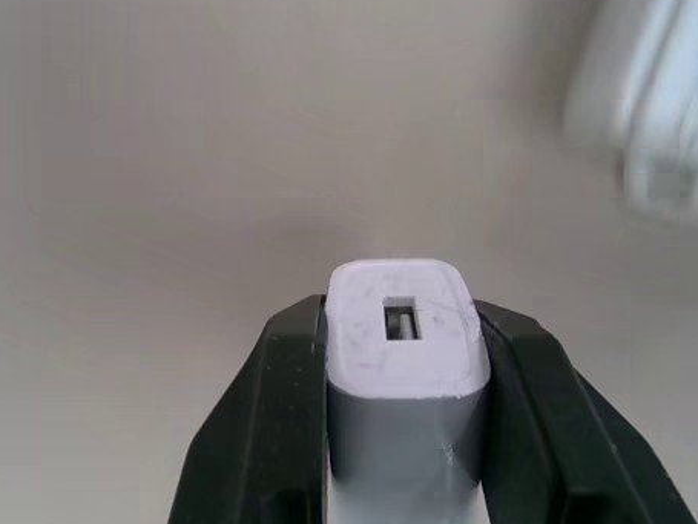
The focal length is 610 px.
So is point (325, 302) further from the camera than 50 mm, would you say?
yep
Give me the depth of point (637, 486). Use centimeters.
About 6.2 cm from the camera.
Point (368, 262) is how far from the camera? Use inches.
Estimated at 3.8 in.
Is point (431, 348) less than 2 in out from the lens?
nope
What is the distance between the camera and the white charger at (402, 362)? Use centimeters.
I'd say 7.9 cm.
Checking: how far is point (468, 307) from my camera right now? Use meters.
Somewhere near 0.088 m.
